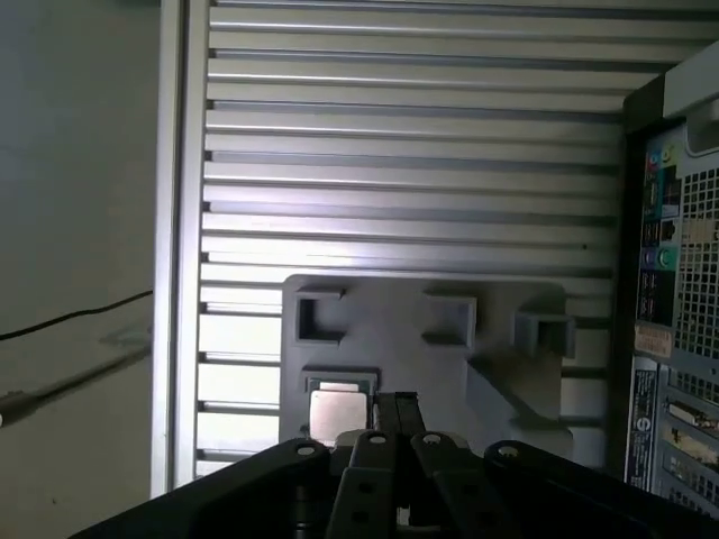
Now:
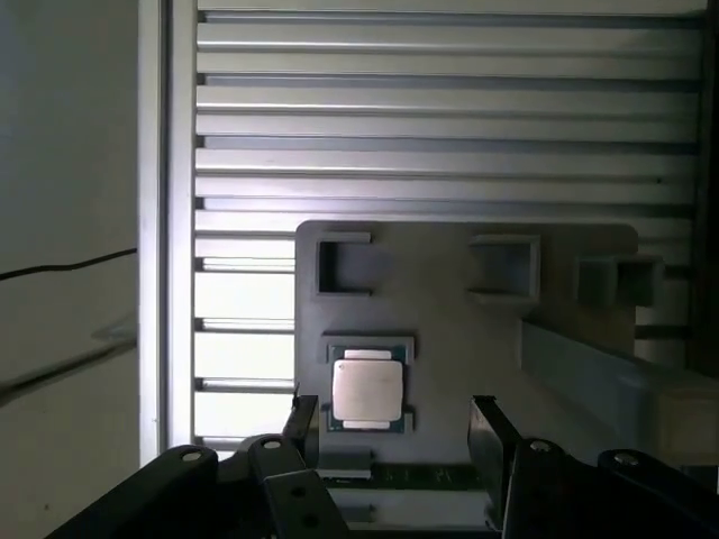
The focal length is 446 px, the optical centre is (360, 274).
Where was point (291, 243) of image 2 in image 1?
[279, 292]
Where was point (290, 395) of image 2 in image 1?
[276, 417]
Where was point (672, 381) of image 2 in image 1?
[536, 429]
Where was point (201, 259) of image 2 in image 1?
[205, 303]
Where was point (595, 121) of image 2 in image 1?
[533, 197]
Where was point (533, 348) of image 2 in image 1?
[472, 386]
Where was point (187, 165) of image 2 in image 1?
[195, 223]
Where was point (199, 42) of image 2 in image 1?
[207, 125]
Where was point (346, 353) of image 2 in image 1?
[321, 385]
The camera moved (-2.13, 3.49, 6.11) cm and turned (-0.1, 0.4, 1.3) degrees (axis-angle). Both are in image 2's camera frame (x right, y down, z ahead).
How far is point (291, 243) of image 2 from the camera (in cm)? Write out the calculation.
Match in image 1: (279, 292)
Lens distortion: small
Corrected for the turn = (279, 292) rotated by (0.1, -0.4, -1.3) degrees = (276, 293)
Disparity in y = 293 − 243 = 50 px
Pixels from centre = 293 − 274 = 19 px
Depth = (focal length × move down − pixels from centre × move ahead) ÷ disparity = (446 × 3.49 − 19 × 6.11) ÷ 50 = (1556.54 − 116.09) ÷ 50 = 1440.45 ÷ 50 = 28.8 cm
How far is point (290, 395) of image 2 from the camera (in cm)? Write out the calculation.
Match in image 1: (276, 417)
Lens distortion: small
Corrected for the turn = (276, 417) rotated by (0.1, -0.4, -1.3) degrees = (276, 418)
Disparity in y = 418 − 395 = 23 px
Pixels from centre = 418 − 274 = 144 px
Depth = (focal length × move down − pixels from centre × move ahead) ÷ disparity = (446 × 3.49 − 144 × 6.11) ÷ 23 = (1556.54 − 879.84) ÷ 23 = 676.7 ÷ 23 = 29.4 cm
